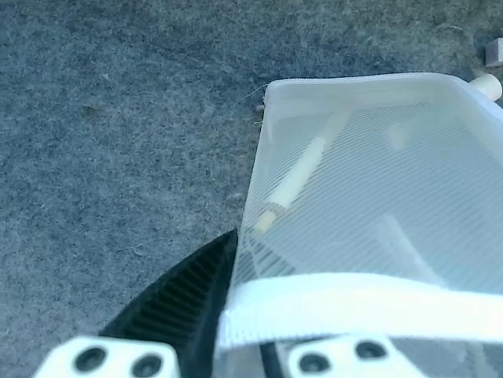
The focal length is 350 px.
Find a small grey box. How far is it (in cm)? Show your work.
Pixel: (495, 47)
Endpoints: (494, 40), (494, 66)
Size in pixels = 66 - 40 = 26 px
True size ≈ 1.7 cm
Depth = focal length · true size / size in pixels = 350 · 1.7 / 26 = 22.9 cm
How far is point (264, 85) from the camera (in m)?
0.257
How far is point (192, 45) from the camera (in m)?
0.256
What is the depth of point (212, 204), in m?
0.269
